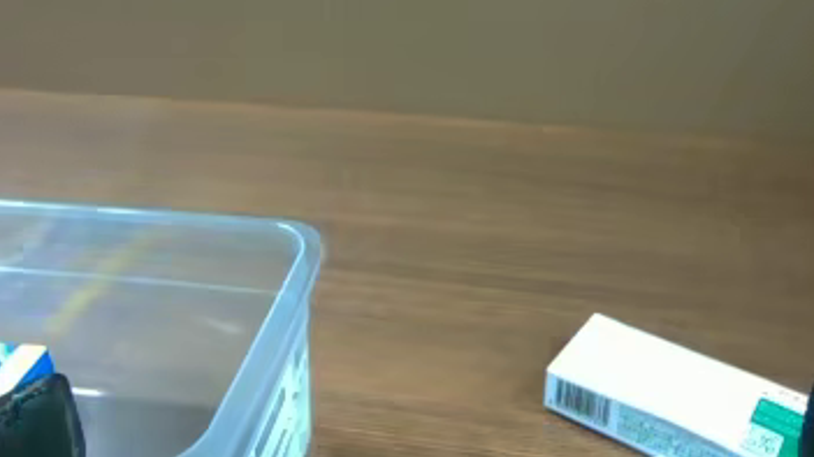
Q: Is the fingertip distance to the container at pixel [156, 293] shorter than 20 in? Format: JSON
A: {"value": true}
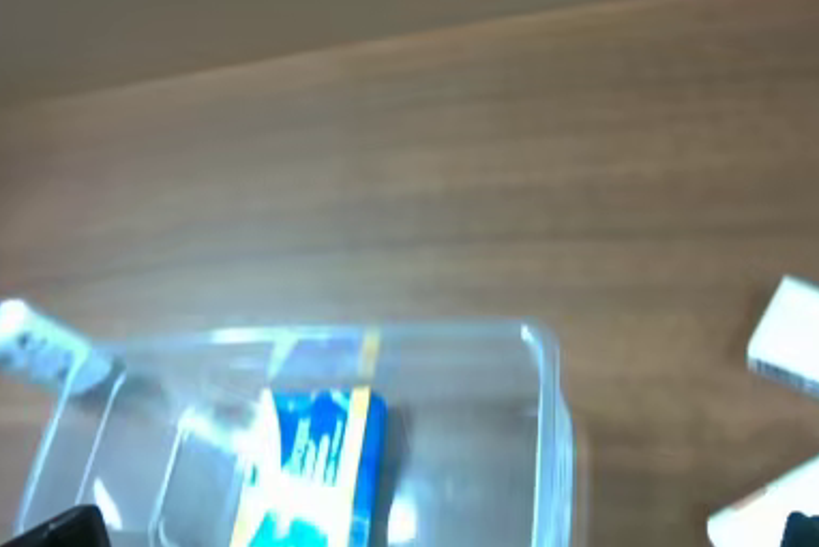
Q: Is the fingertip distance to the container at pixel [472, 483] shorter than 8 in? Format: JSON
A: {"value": false}
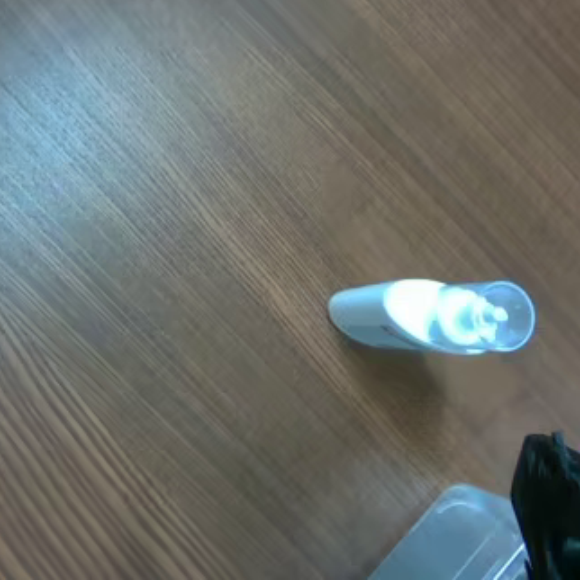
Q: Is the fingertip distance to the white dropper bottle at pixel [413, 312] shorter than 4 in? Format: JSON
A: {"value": false}
